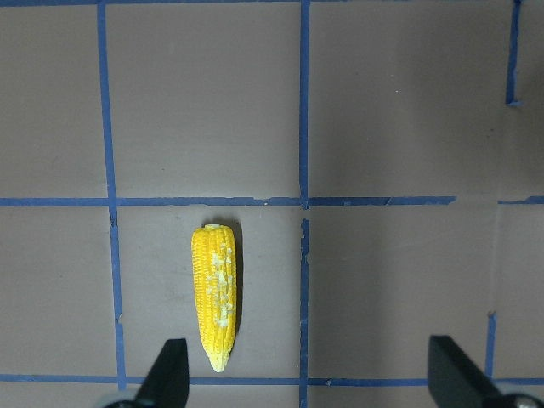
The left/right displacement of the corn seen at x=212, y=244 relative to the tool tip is 8.5cm left.
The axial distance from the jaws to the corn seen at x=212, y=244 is 28.8cm.
